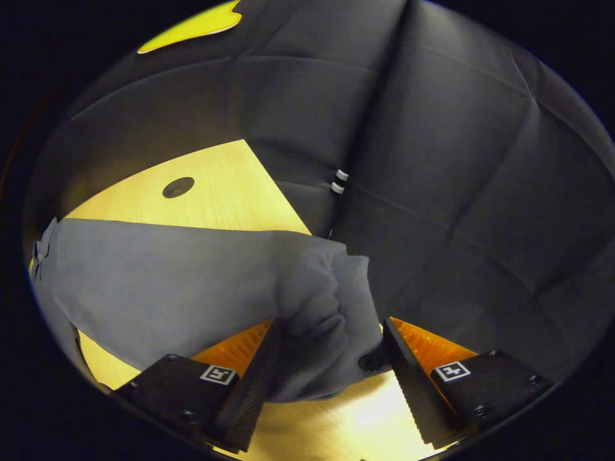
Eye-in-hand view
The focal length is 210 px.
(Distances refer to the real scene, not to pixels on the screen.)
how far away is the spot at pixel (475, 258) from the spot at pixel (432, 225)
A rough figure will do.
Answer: 126 millimeters
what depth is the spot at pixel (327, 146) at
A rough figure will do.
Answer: 400 millimeters
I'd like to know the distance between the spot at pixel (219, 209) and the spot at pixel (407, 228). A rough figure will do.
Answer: 337 millimeters
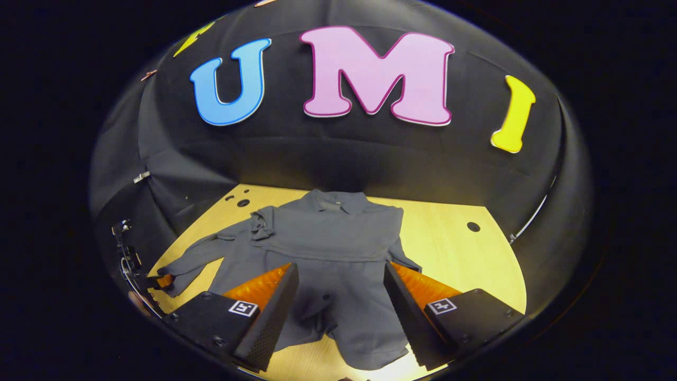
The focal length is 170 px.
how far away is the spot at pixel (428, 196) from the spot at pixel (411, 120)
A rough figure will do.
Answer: 328 millimeters
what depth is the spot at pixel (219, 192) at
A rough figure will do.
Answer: 728 millimeters
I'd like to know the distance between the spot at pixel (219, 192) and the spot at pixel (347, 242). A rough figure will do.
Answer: 733 millimeters
